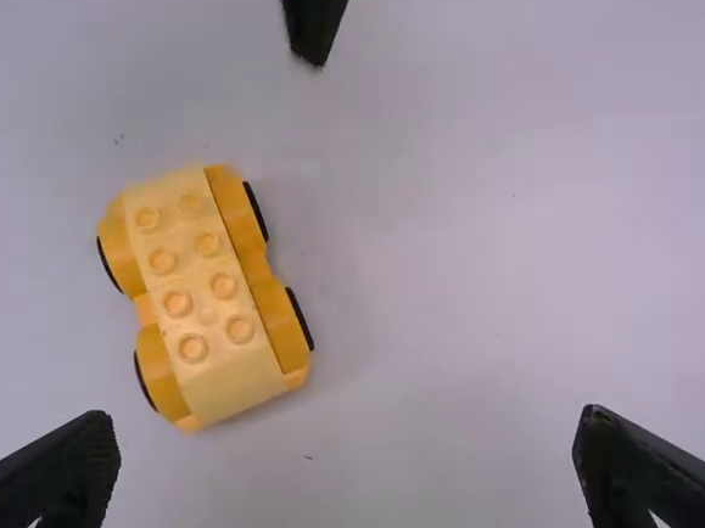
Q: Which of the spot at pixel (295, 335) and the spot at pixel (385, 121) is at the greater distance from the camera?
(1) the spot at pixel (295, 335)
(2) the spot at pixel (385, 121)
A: 2
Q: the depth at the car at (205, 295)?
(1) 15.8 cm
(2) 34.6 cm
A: 1
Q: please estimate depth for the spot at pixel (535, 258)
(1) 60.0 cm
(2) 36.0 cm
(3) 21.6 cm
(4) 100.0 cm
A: 3
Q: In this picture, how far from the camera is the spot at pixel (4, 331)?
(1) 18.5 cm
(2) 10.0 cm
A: 1
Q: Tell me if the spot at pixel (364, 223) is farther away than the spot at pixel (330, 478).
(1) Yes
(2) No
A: 1
